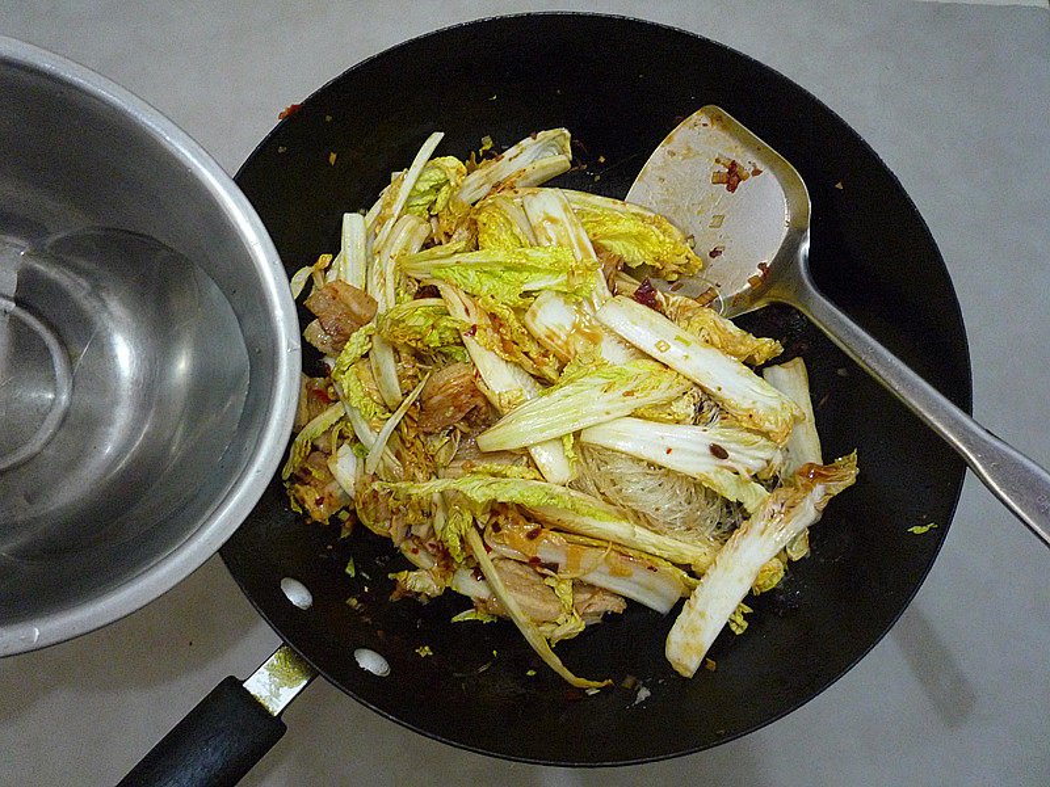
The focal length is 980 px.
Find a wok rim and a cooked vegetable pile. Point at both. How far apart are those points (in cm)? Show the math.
Wok rim: pixel (950, 394), depth ~ 45.4 cm
Cooked vegetable pile: pixel (550, 408), depth ~ 44.2 cm
Gap in the image plane ~ 18.5 cm
Depth gap = 45.4 - 44.2 = 1.2 cm
Distance = sqrt(gap in the image plane**2 + depth gap**2) = sqrt(18.5**2 + 1.2**2) = 18.5 cm
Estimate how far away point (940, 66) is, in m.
0.580
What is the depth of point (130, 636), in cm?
50.4
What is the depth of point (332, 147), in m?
0.473
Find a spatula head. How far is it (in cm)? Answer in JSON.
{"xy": [725, 206], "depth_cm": 49.6}
